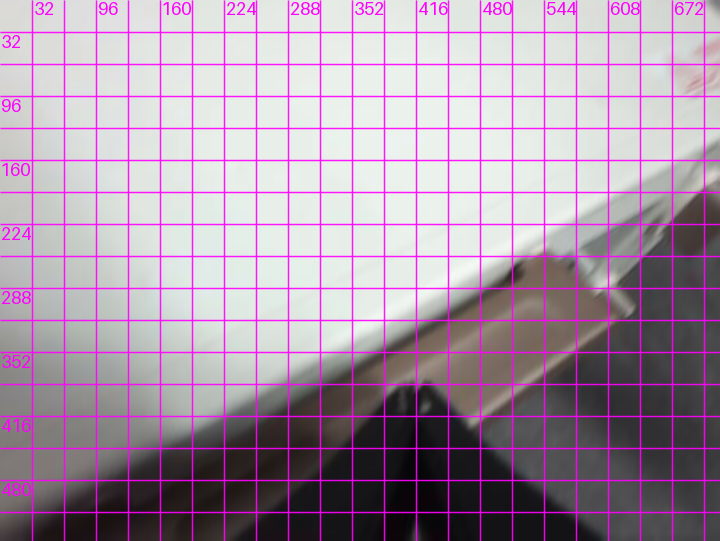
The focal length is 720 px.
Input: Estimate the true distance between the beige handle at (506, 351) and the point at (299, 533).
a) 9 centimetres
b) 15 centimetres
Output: a)
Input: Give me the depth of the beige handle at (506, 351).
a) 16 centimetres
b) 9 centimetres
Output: a)
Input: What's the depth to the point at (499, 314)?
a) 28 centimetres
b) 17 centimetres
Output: b)
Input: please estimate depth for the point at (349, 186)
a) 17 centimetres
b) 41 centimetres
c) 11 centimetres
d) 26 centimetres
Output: a)
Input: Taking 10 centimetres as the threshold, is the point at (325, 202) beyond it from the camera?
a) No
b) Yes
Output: b)
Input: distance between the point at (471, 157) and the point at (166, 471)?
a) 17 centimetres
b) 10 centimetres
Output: b)
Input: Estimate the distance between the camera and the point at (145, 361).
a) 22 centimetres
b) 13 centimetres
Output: b)
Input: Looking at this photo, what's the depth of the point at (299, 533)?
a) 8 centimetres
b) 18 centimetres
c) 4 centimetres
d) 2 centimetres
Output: a)
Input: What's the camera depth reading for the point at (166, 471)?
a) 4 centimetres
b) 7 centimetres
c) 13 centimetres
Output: c)
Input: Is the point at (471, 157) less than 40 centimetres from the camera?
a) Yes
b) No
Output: a)
